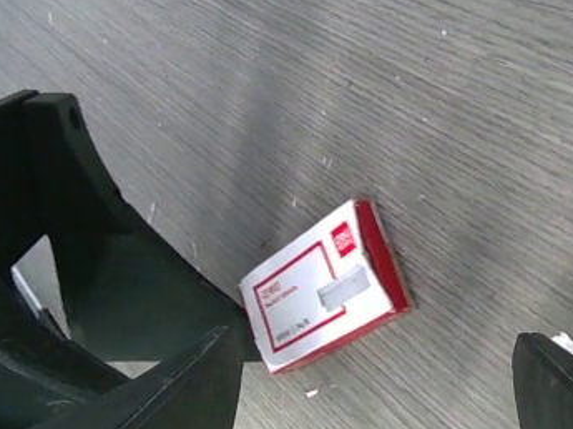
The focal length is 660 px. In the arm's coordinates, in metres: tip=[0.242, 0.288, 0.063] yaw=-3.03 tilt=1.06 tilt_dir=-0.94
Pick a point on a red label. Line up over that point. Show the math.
Red label: at (344, 238)
Where the gripper would land: (498, 326)
Gap right in the image: about -0.048 m
Gap up in the image: about 0.027 m
Image right, in the arm's axes = (cos(yaw), sin(yaw)) = (cos(-3.03), sin(-3.03)) = (-0.994, -0.111)
Image up, in the arm's axes = (-sin(yaw), cos(yaw)) = (0.111, -0.994)
Move = gap right * image right + gap up * image up = -0.048 * (-0.994, -0.111) + 0.027 * (0.111, -0.994) = (0.051, -0.022) m
Goal = tip + move = (0.242, 0.288) + (0.051, -0.022) = (0.293, 0.266) m
Length of the move = sqrt(0.051^2 + (-0.022)^2) = 0.056 m
Lined up to begin with (within 0.02 m)? 0.056 >= 0.02, so no
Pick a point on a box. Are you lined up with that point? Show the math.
Box: at (333, 285)
Where the gripper would land: (498, 326)
Gap right in the image: about -0.056 m
Gap up in the image: about 0.011 m
Image right, in the arm's axes = (cos(yaw), sin(yaw)) = (cos(-3.03), sin(-3.03)) = (-0.994, -0.111)
Image up, in the arm's axes = (-sin(yaw), cos(yaw)) = (0.111, -0.994)
Move = gap right * image right + gap up * image up = -0.056 * (-0.994, -0.111) + 0.011 * (0.111, -0.994) = (0.057, -0.005) m
Goal = tip + move = (0.242, 0.288) + (0.057, -0.005) = (0.299, 0.283) m
Length of the move = sqrt(0.057^2 + (-0.005)^2) = 0.057 m
Lined up (within 0.02 m)? 0.057 >= 0.02, so no
